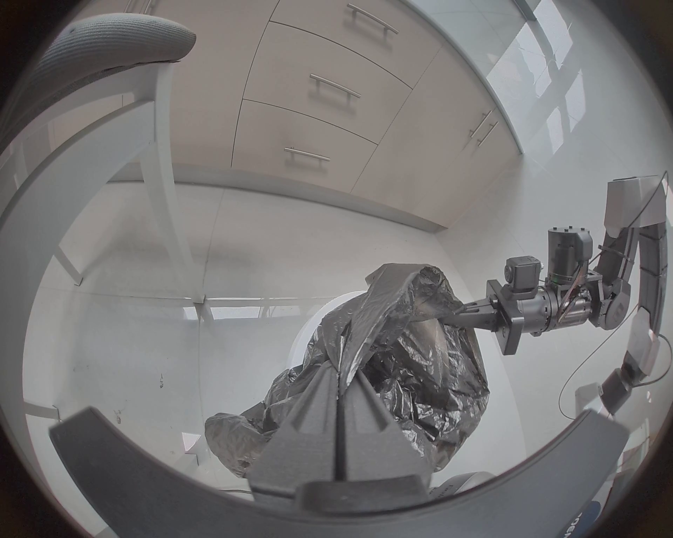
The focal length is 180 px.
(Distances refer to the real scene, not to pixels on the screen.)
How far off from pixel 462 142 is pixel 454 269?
74.6 centimetres

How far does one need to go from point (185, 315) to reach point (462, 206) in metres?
1.341

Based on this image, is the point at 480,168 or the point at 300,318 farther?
the point at 480,168

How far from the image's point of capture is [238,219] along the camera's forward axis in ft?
1.752

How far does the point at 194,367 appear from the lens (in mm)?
276

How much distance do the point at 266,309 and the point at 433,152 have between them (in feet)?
2.690

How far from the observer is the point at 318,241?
63.3cm

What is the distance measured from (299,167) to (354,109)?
261 mm

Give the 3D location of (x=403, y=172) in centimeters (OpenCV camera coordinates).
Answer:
(27.8, -40.2, 66.8)

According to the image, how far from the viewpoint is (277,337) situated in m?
0.394

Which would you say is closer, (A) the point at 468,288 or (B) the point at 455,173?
(B) the point at 455,173

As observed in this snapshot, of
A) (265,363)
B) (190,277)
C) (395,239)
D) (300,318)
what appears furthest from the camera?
(395,239)

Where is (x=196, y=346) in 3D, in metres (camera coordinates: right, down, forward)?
(-0.292, 0.159, 0.301)

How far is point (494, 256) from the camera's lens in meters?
0.820

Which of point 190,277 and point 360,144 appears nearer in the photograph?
point 190,277

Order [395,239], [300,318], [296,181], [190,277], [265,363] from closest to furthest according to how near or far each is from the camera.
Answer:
1. [190,277]
2. [265,363]
3. [300,318]
4. [296,181]
5. [395,239]

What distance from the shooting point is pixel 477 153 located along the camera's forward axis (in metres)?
0.616

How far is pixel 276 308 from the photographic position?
0.432 metres

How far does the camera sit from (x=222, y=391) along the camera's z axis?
277mm

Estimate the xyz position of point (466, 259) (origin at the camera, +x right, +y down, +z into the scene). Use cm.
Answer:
(80.8, -6.7, 98.1)

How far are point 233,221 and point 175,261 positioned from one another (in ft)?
1.084

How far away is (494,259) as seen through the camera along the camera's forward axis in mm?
822

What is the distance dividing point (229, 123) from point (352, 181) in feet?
1.533
